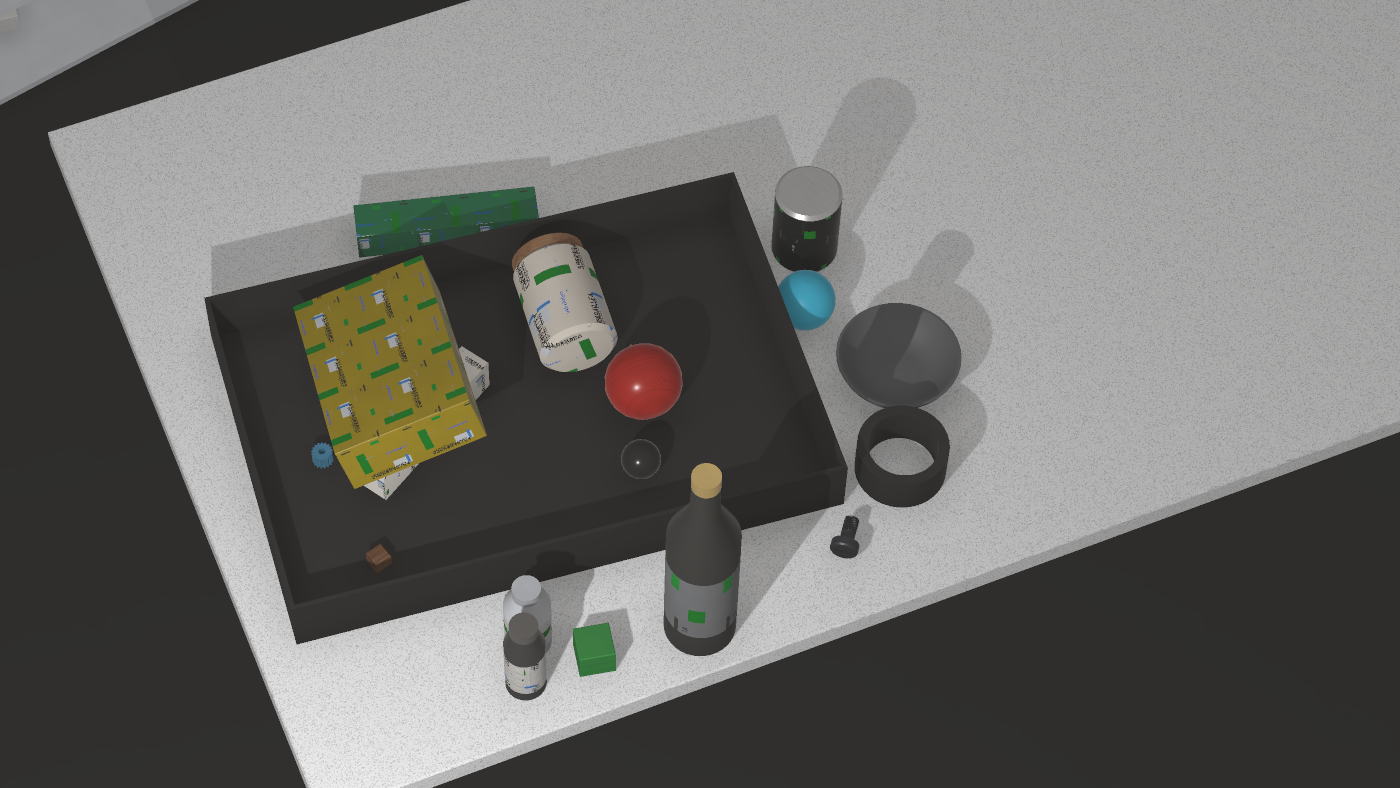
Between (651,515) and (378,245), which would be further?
(378,245)

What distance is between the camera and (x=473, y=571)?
3531 millimetres

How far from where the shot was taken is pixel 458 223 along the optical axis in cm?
378.5

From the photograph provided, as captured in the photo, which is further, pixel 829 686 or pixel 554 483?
pixel 829 686

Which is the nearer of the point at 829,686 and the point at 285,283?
the point at 285,283

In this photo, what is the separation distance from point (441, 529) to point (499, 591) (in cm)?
9.8

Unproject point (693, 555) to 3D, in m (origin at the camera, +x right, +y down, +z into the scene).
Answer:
(-0.006, 0.160, 3.385)

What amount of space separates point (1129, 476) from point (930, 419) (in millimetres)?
226

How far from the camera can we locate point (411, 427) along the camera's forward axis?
3.532m

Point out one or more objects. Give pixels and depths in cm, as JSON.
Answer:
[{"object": "bolt", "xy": [846, 539], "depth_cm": 359.3}]

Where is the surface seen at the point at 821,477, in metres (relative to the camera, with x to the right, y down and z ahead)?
(0.128, 0.088, 3.588)

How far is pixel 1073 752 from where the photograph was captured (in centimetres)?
444.2

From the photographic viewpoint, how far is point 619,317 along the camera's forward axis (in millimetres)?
3770

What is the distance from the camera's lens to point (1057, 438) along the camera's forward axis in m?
3.702

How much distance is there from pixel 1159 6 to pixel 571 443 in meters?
0.918

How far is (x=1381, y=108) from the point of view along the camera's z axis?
3.952 metres

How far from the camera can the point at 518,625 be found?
342.6 cm

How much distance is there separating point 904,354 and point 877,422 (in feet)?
0.423
